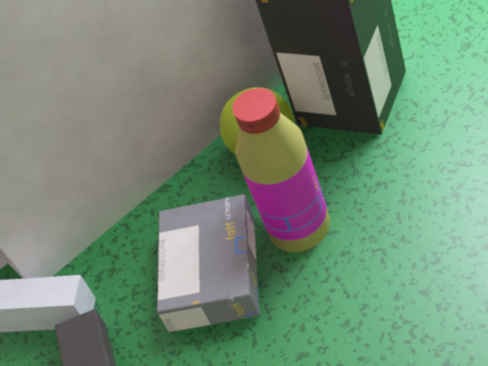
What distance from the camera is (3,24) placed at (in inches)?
28.03

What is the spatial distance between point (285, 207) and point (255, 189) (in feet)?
0.085

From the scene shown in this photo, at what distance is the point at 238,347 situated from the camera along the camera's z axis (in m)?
0.768

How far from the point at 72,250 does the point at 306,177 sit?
0.699ft

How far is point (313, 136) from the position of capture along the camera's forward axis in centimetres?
87.7

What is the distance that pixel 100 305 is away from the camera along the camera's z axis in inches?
32.46

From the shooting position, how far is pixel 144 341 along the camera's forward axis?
2.599 ft

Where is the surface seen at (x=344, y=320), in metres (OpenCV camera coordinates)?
(0.071, 0.097, 0.759)

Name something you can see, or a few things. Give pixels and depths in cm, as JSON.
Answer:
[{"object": "bottle", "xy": [279, 173], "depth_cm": 73.9}]

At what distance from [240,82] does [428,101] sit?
0.154 metres

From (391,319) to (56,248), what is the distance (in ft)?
0.886

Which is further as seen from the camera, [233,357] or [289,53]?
[289,53]

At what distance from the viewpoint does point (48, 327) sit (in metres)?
0.820

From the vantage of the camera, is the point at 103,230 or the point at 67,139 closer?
the point at 67,139

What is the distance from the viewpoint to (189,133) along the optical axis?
2.884ft

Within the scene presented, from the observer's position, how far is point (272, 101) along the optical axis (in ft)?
2.356

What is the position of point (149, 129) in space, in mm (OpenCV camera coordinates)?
(-75, -42, 847)
